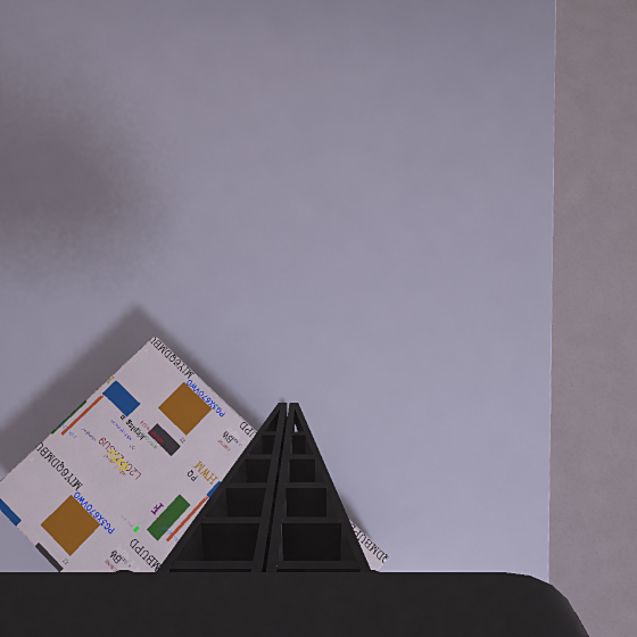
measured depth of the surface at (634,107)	1473 mm
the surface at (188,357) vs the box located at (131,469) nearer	the box located at (131,469)
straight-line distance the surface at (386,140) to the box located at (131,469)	297 mm
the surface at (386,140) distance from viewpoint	392 mm
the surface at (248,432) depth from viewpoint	282 mm
